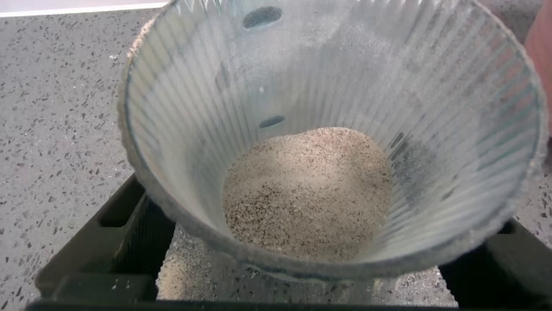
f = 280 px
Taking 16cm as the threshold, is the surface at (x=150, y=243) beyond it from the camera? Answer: no
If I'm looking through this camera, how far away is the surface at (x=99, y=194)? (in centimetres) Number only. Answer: 16.1
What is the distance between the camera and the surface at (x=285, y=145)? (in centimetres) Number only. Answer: 16.1
